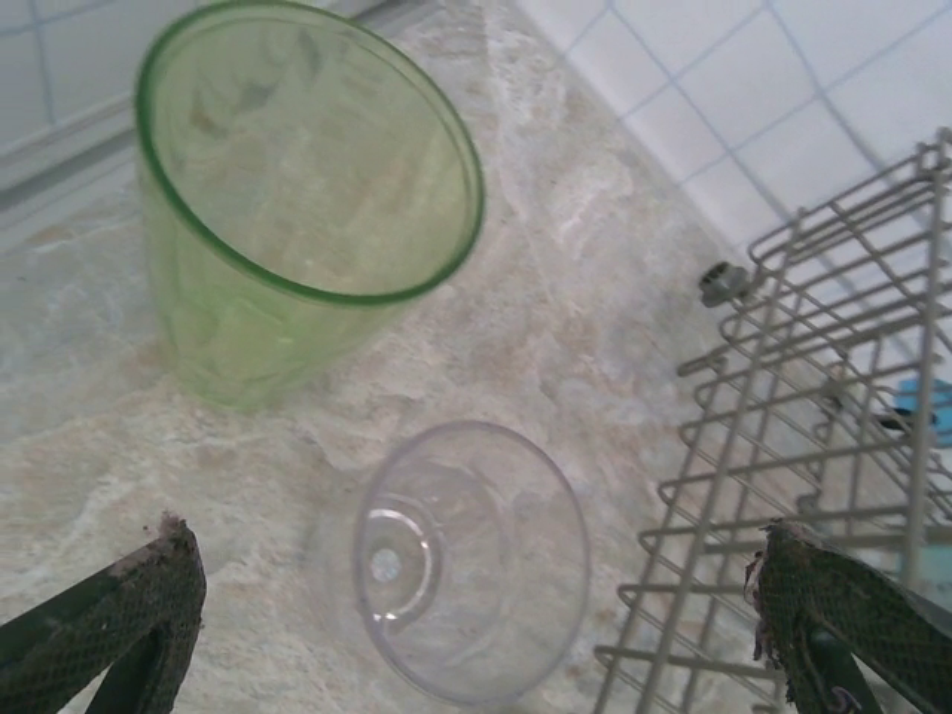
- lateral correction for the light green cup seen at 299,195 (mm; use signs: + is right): -62
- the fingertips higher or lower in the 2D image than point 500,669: higher
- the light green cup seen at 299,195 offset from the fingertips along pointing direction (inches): 5.2
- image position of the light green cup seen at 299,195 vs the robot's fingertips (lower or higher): higher
